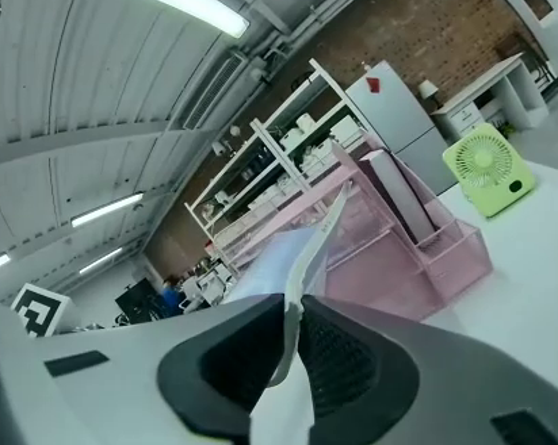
Q1. From this vantage point, how far off is the surface at (389, 168)? Round it. Don't use digits.
A1. thirty-three centimetres

Q2. Please estimate how far the surface at (389, 168) lies from the surface at (111, 238). Round it. Don't use digits.
A2. five hundred ninety-eight centimetres

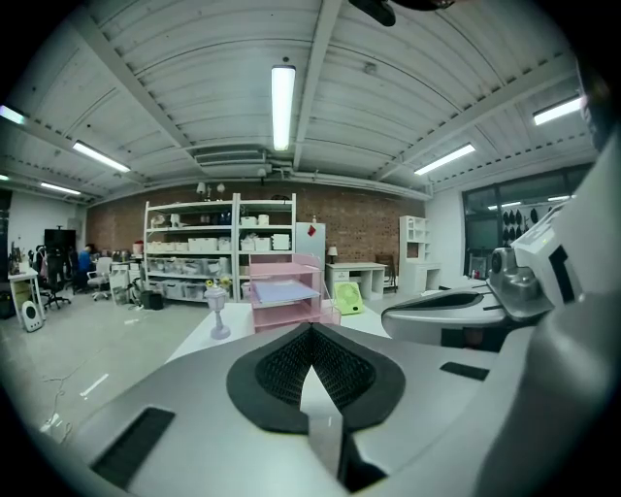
Q3. From this vantage point, how far off is the organizer at (283, 292)? Round it. Don't use digits.
A3. forty-seven centimetres

Q4. Please estimate how far the surface at (200, 179) lies from the organizer at (283, 292). Round it. Don't use digits.
A4. three hundred fifty-six centimetres

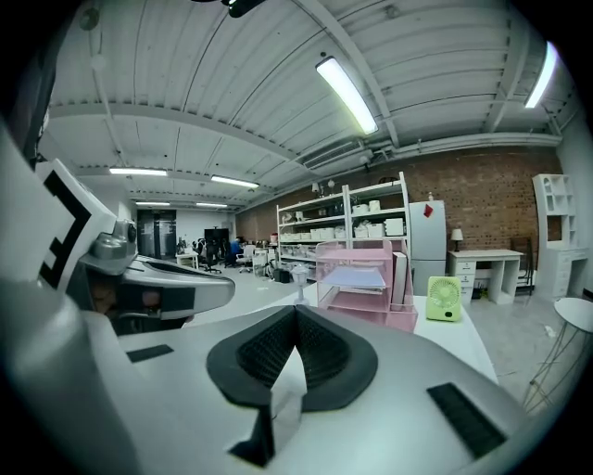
Q5. From this vantage point, how far off is the surface at (274, 276)? Round it. Don't use digits.
A5. three hundred forty-four centimetres

Q6. Please estimate how far the organizer at (357, 283) lies from the surface at (217, 125). Round it. Don't use digits.
A6. two hundred fifty-four centimetres

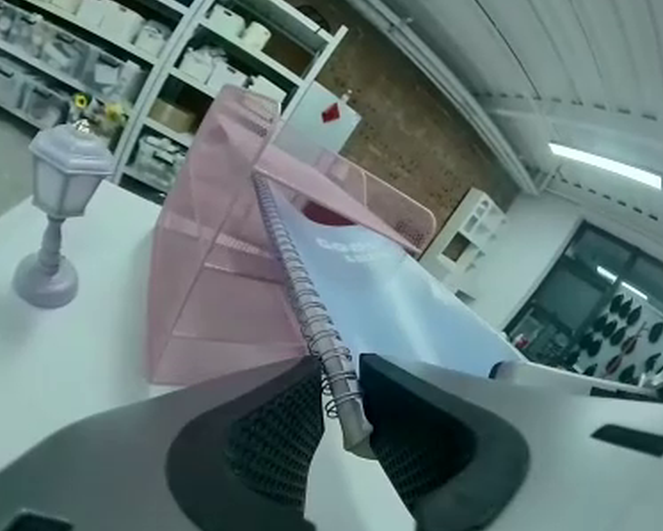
Q7. From this vantage point, how far off is the surface at (386, 114)? Round it. Don't use digits.
A7. two hundred sixty-three centimetres

Q8. Please estimate how far the surface at (285, 75) lies from the surface at (326, 110). Round it. Don't use digits.
A8. forty-three centimetres

